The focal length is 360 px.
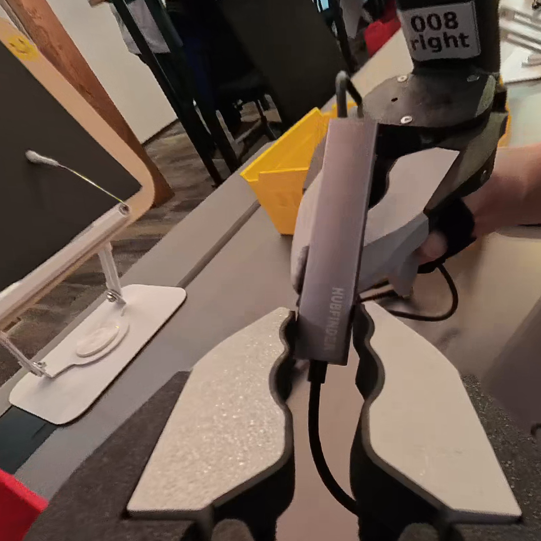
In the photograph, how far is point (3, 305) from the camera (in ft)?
1.203

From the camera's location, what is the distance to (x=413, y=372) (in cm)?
8.7

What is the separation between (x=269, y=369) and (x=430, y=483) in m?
0.048

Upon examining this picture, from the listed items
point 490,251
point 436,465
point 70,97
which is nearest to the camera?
point 436,465

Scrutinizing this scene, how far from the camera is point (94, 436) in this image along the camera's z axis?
1.276ft

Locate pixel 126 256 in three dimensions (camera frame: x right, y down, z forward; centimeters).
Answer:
(-96.5, -5.4, 279.4)

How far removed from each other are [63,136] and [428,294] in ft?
1.389

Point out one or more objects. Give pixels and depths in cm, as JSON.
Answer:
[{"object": "yellow bin", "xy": [281, 178], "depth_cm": 48.3}]

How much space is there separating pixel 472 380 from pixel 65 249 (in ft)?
1.368

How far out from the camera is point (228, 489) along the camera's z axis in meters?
0.062

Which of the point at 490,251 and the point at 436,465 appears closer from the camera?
the point at 436,465

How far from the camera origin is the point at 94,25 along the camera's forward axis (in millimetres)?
5070

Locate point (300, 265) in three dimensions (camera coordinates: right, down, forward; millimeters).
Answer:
(15, -1, 171)

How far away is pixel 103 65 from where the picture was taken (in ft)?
16.782

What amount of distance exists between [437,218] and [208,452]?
143 mm

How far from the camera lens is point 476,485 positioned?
0.056 m

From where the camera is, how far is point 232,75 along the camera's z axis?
3096 millimetres
